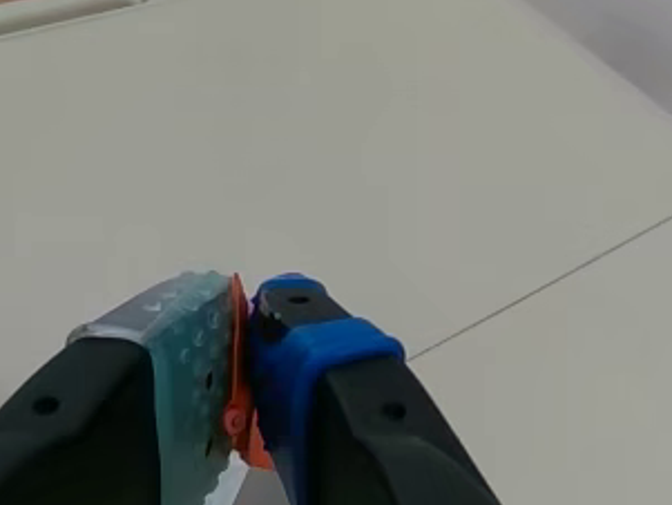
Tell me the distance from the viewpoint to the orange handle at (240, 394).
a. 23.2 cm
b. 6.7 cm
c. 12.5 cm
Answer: c.
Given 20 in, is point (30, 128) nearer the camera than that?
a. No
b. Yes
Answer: b.
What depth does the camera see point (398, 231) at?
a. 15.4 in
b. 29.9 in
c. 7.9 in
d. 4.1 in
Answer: a.
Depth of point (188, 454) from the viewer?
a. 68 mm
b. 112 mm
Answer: b.
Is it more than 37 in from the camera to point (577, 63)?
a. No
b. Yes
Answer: a.
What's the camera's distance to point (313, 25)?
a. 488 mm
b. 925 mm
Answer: a.
